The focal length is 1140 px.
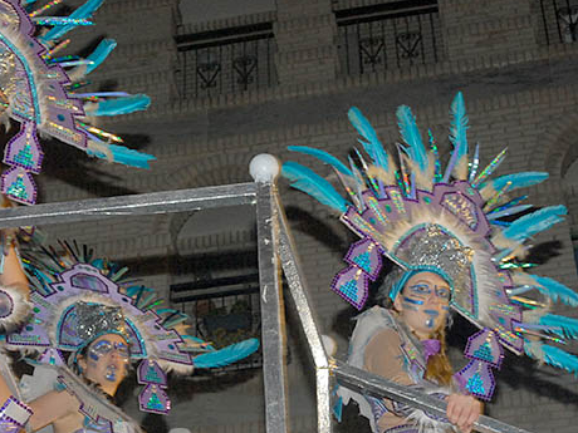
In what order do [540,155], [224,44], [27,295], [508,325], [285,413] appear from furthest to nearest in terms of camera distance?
[224,44]
[540,155]
[508,325]
[27,295]
[285,413]

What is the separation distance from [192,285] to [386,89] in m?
2.86

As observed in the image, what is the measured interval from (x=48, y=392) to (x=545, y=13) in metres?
10.4

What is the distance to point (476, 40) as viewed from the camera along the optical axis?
1208 cm

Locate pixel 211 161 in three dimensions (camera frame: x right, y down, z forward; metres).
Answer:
(-0.80, -0.57, 11.86)

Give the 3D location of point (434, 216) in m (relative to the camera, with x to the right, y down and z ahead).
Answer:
(0.69, 0.00, 5.47)

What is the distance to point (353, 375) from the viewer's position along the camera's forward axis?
2858 millimetres

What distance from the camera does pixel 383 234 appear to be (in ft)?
17.9

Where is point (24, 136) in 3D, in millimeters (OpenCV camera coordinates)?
(-1053, -319, 4540)

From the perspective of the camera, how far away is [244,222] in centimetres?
1374

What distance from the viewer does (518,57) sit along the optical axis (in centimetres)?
1187

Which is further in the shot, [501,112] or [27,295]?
[501,112]

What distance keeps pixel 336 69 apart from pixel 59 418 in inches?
303

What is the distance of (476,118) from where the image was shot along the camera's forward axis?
11.6 meters

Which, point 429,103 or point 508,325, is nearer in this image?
point 508,325

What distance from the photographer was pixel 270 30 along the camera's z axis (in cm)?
1338

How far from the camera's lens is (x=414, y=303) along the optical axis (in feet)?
17.2

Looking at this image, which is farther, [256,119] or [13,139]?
[256,119]

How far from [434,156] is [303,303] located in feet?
10.1

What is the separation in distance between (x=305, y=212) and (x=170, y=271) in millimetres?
1472

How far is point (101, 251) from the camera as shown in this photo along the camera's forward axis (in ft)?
37.3

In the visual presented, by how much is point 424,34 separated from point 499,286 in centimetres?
895

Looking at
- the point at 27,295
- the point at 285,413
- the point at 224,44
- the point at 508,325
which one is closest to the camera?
the point at 285,413
